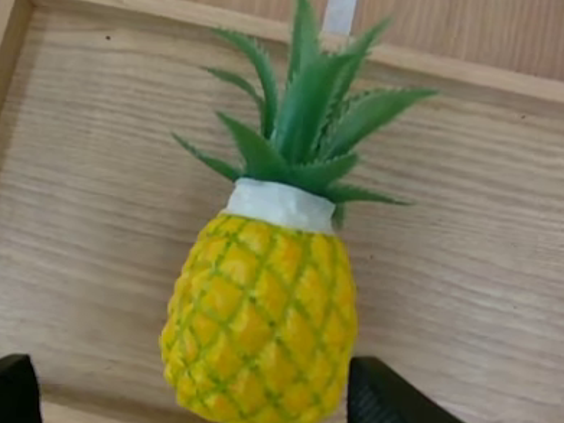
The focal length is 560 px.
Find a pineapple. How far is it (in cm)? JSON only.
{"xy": [257, 341], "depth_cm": 15.0}
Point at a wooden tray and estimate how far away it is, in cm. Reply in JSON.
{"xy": [514, 290], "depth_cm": 20.6}
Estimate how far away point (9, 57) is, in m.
0.217
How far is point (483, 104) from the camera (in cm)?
21.6
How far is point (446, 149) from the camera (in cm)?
21.5
